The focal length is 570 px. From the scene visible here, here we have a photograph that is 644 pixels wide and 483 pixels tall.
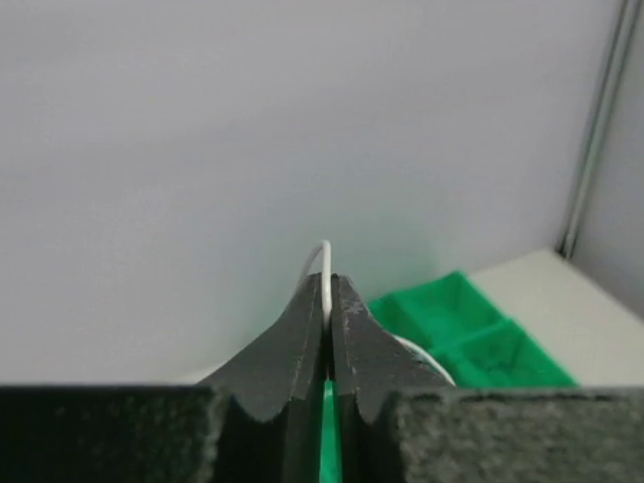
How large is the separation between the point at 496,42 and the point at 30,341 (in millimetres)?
757

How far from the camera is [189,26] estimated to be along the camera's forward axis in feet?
2.00

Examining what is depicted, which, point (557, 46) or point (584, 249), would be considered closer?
point (557, 46)

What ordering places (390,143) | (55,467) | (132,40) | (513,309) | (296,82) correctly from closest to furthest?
1. (55,467)
2. (132,40)
3. (296,82)
4. (390,143)
5. (513,309)

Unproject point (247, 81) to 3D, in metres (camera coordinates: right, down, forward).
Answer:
(-0.089, -0.193, 0.673)

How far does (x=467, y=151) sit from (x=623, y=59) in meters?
0.30

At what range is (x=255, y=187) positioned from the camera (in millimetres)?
759

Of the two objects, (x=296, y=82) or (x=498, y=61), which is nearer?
(x=296, y=82)

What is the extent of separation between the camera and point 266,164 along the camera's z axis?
746mm

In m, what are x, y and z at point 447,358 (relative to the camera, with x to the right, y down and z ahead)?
(0.177, 0.164, 0.794)

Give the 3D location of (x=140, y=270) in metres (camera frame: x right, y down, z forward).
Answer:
(-0.241, 0.038, 0.754)

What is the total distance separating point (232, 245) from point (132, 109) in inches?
9.34

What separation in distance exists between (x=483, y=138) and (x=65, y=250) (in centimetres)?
62.6

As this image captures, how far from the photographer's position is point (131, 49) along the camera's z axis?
1.968 ft

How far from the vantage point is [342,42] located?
2.283ft

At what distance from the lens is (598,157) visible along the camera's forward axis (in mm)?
995

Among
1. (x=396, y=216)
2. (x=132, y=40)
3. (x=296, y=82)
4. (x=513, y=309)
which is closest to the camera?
(x=132, y=40)

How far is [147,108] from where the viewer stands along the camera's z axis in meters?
0.64

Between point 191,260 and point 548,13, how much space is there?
2.050ft

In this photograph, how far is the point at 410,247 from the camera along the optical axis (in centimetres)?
94.8

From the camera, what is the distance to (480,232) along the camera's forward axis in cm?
100.3

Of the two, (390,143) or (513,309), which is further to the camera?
(513,309)

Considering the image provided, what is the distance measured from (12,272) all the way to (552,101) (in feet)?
2.71
